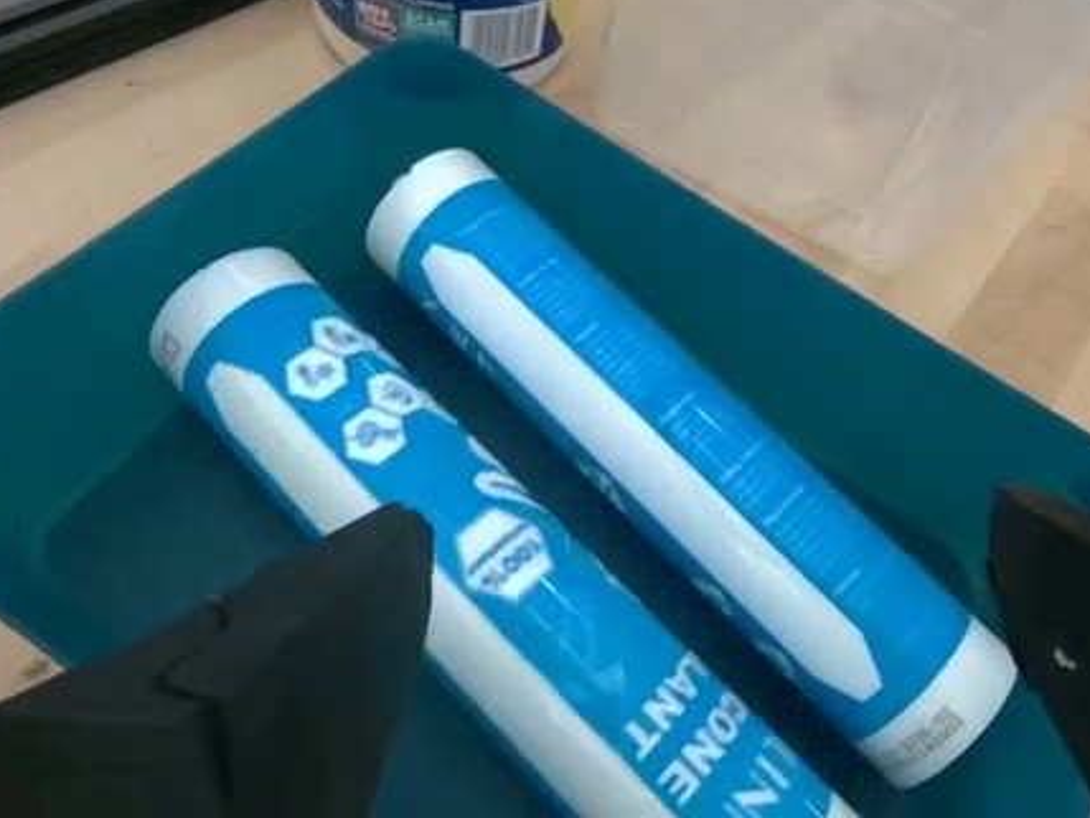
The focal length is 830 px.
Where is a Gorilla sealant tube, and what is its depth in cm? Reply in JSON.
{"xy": [842, 610], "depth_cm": 21.0}
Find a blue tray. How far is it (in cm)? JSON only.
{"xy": [24, 458], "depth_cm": 21.1}
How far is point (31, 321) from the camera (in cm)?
19.3
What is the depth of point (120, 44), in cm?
31.3
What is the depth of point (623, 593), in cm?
21.1
